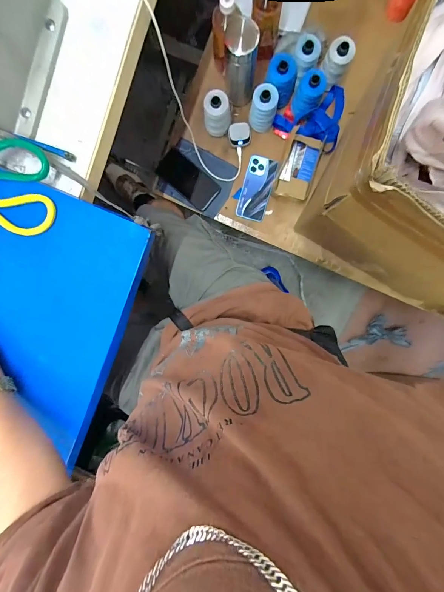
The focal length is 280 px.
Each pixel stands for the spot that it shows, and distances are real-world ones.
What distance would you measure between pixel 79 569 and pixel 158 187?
79.1 cm

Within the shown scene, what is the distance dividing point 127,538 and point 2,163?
483 millimetres

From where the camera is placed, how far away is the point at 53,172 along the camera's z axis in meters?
0.406

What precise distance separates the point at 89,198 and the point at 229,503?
0.439m

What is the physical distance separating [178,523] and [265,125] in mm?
824

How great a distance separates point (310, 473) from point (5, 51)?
52.7 centimetres

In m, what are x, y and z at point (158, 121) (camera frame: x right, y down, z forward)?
(-0.240, -0.658, 1.068)

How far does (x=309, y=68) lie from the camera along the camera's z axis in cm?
66.1

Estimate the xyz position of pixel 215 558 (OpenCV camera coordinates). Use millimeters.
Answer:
(-4, 140, 150)

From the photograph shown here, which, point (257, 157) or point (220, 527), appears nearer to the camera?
point (220, 527)

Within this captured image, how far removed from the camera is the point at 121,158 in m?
1.000

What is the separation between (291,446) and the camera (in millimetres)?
198

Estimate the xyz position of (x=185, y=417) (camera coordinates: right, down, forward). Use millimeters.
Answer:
(-37, 123, 287)

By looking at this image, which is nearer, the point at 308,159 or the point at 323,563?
the point at 323,563

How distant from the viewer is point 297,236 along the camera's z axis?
800 mm

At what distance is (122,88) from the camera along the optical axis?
40.9 centimetres

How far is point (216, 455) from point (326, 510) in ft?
0.303

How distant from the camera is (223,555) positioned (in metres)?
0.150

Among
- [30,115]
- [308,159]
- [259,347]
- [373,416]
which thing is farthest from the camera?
[308,159]

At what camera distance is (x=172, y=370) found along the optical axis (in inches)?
13.87

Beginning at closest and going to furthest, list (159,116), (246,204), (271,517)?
(271,517) < (246,204) < (159,116)

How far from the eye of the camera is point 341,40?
626mm
